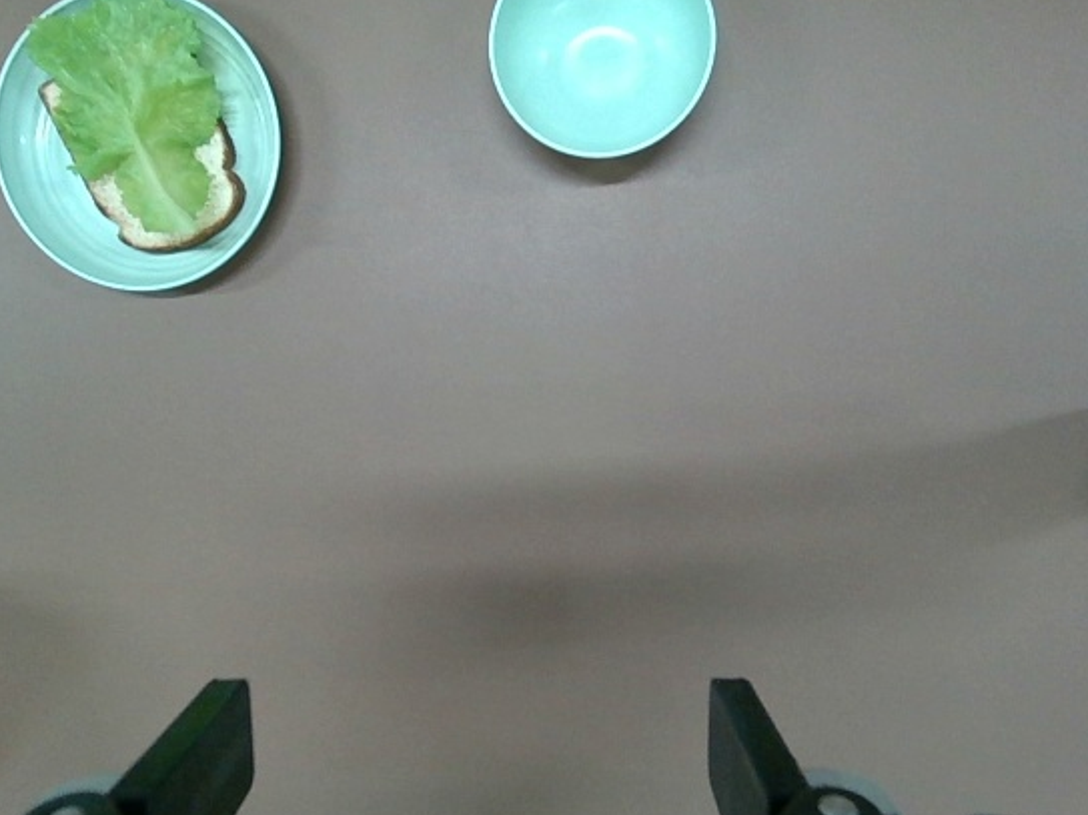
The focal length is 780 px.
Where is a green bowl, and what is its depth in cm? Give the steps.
Pixel: (602, 29)
Edge pixels: (489, 41), (714, 41)
Span in the image = 714 - 489 = 225 px
Actual span ≈ 13.3 cm
Depth = focal length × actual span / span in the image = 780 × 13.3 / 225 = 46.1 cm
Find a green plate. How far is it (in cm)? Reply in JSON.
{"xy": [47, 195], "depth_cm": 52.9}
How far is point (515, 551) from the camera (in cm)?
55.0
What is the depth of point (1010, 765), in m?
0.544
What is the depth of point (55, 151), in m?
0.529
